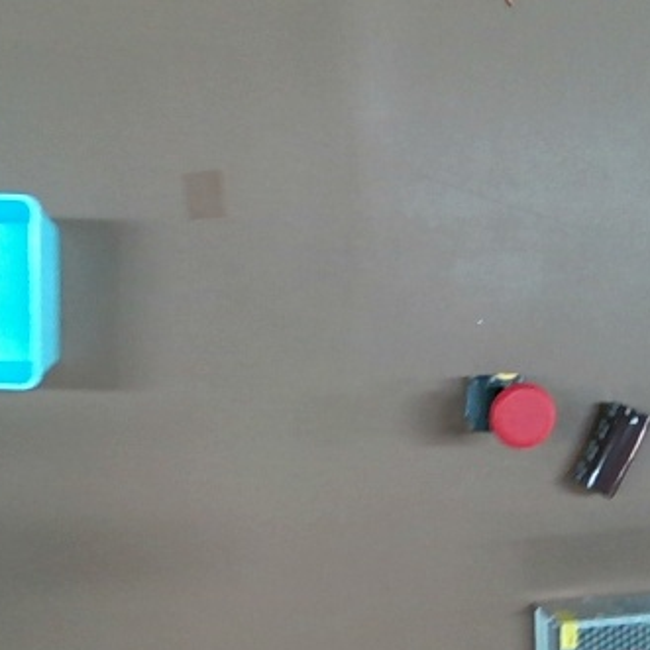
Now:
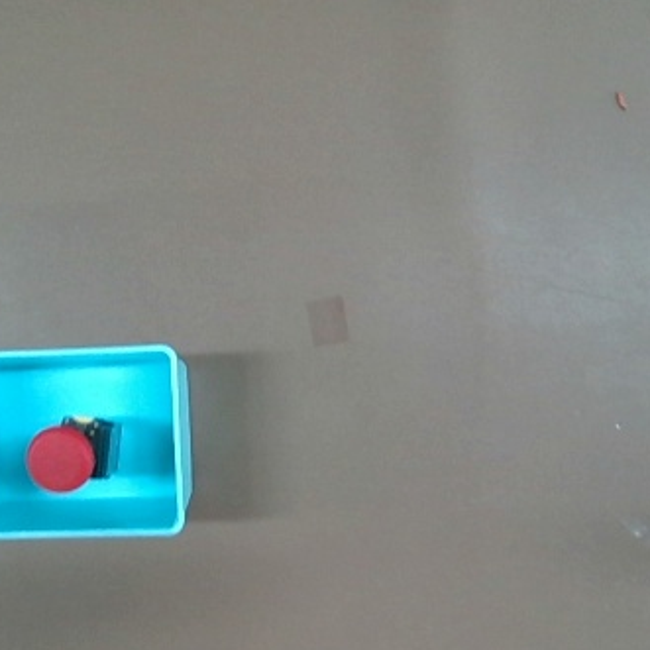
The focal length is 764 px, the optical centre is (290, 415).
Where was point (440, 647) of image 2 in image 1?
[296, 527]
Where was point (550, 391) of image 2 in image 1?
[418, 283]
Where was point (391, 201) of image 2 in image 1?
[275, 75]
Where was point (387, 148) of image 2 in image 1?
[274, 19]
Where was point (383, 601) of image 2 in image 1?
[243, 480]
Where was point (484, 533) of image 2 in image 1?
[345, 418]
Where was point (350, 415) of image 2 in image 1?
[220, 292]
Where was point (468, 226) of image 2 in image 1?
[349, 109]
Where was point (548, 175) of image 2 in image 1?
[432, 65]
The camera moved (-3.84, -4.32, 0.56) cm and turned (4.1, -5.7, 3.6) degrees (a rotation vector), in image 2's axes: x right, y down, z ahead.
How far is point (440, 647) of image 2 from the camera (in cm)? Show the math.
Same point in image 1: (296, 527)
Lens distortion: small
Without the rotation = (296, 527) rotated by (-4.1, 5.7, -3.6) degrees = (382, 581)
Shift in y = 581 - 647 = -66 px
Pixels from centre = 581 - 415 = 166 px
Depth = (focal length * move down - pixels from centre * move ahead) / shift = (764 * (-4.32) - 166 * 0.56) / (-66) = (-3300.48 - 92.96) / (-66) = -3393.44 / (-66) = 51.4 cm
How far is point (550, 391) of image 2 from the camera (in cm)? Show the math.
Same point in image 1: (418, 283)
Lens distortion: small
Without the rotation = (418, 283) rotated by (-4.1, 5.7, -3.6) degrees = (489, 326)
Shift in y = 326 - 391 = -65 px
Pixels from centre = 326 - 415 = -89 px
Depth = (focal length * move down - pixels from centre * move ahead) / shift = (764 * (-4.32) - (-89) * 0.56) / (-65) = (-3300.48 - (-49.84)) / (-65) = -3250.64 / (-65) = 50.0 cm
